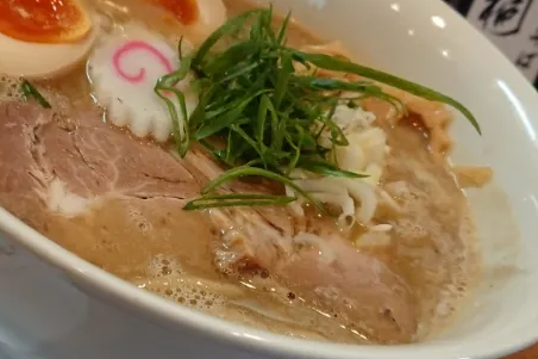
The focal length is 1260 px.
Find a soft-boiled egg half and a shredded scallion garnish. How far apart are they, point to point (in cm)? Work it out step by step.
Soft-boiled egg half: at (18, 19), depth ≈ 36.4 cm
Shredded scallion garnish: at (270, 106), depth ≈ 34.7 cm
Gap across the image ≈ 7.7 cm
Depth gap = 36.4 - 34.7 = 1.7 cm
Straight-line distance = √(gap across the image² + depth gap²) = √(7.7² + 1.7²) = 7.9 cm
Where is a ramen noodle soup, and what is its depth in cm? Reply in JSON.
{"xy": [196, 144], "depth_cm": 35.3}
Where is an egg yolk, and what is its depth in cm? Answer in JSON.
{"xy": [33, 10], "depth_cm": 36.9}
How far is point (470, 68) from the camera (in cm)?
37.8
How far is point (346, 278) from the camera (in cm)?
32.9
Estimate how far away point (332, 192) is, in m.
0.350
